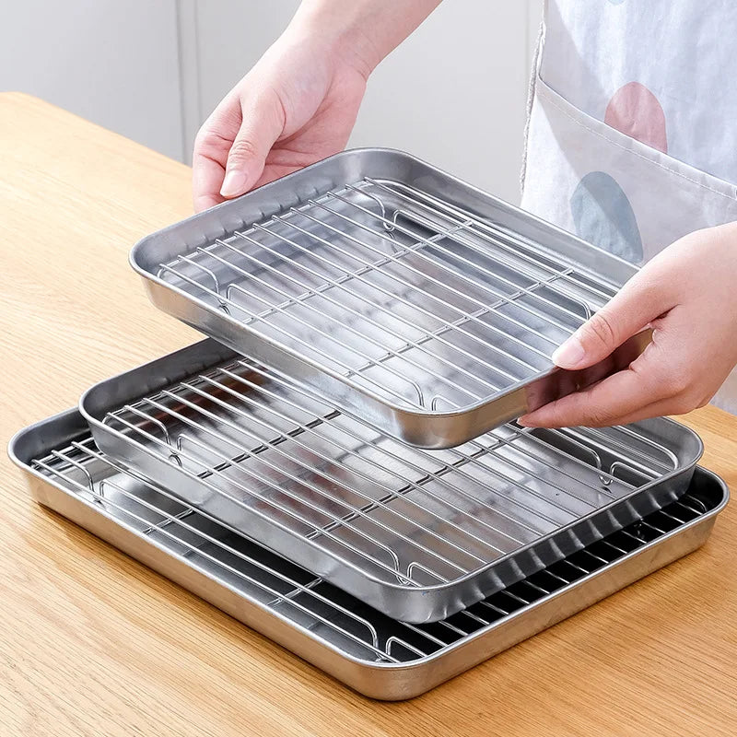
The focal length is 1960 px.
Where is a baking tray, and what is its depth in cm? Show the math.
Pixel: (324, 603)
Edges: (37, 498), (695, 548)
Size in the image = √((695 − 37)² + (548 − 498)²) = 660 px
Physical size ≈ 35.2 cm
Distance = focal length × physical size / size in the image = 1960 × 35.2 / 660 = 104.5 cm
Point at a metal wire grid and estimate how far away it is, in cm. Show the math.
Pixel: (312, 590)
Edges: (31, 465), (704, 511)
Size in the image = √((704 − 31)² + (511 − 465)²) = 675 px
Physical size ≈ 36.3 cm
Distance = focal length × physical size / size in the image = 1960 × 36.3 / 675 = 105.4 cm
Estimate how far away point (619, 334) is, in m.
1.016
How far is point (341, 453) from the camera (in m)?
1.116
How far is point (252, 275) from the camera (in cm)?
113.7
